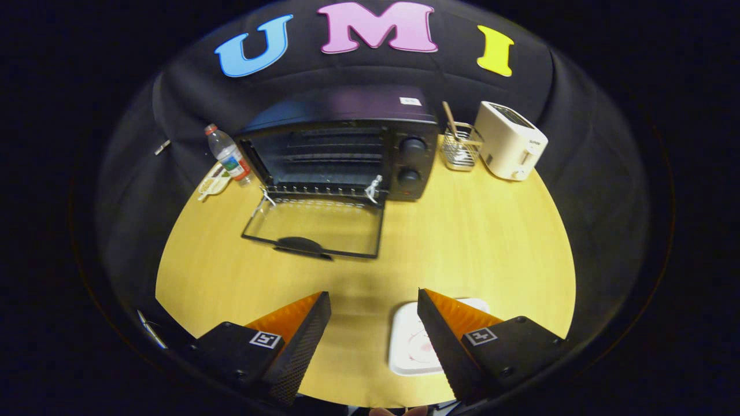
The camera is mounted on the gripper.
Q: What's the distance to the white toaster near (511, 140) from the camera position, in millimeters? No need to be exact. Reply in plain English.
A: Looks like 297 millimetres.
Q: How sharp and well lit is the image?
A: Slightly blurry, bright table, dark edges
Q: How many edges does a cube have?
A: A cube has twelve edges.
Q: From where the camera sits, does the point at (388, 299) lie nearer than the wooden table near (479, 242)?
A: Yep
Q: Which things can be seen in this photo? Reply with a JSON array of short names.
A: ["toaster oven", "white toaster", "plastic bottle", "metal utensil holder", "white plate", "wooden table", "colored letters", "black cloth backdrop", "gripper fingers"]
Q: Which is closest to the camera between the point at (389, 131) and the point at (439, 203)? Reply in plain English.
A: The point at (389, 131).
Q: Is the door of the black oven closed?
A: No, the oven door is folded down open.
